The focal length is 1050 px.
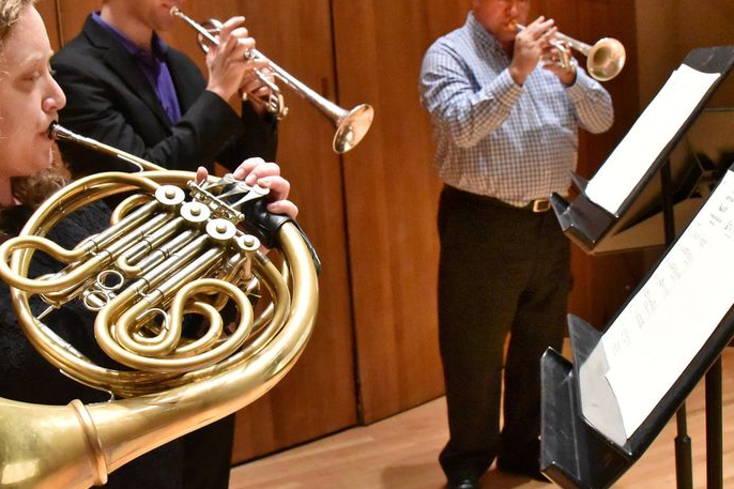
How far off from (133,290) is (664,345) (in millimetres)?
647

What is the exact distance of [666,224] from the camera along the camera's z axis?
7.26ft

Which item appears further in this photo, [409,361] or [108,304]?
[409,361]

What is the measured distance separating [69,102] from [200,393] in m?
1.23

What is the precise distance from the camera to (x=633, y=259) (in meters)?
5.84

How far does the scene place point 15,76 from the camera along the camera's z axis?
1.37 m

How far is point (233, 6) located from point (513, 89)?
120 centimetres

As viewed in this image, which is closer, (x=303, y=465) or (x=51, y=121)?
(x=51, y=121)

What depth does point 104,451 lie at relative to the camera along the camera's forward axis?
116cm

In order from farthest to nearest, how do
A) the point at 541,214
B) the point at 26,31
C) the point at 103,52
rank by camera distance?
the point at 541,214
the point at 103,52
the point at 26,31

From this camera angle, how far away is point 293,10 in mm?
3910

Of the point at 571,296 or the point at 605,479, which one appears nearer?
the point at 605,479

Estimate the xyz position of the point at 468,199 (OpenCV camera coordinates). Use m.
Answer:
(0.32, -0.14, 3.31)

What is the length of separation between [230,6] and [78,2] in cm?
55

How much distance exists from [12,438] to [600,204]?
1.18 m

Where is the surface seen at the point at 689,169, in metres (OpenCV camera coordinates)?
(0.74, -0.17, 2.39)

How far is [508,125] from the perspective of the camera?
10.6ft

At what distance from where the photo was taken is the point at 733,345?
5.09m

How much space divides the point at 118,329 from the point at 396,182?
3134 millimetres

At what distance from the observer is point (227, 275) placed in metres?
1.42

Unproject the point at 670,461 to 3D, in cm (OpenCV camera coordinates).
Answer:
(107, 77, 365)

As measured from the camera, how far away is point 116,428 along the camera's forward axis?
46.2 inches

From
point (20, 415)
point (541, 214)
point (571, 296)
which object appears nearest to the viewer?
point (20, 415)
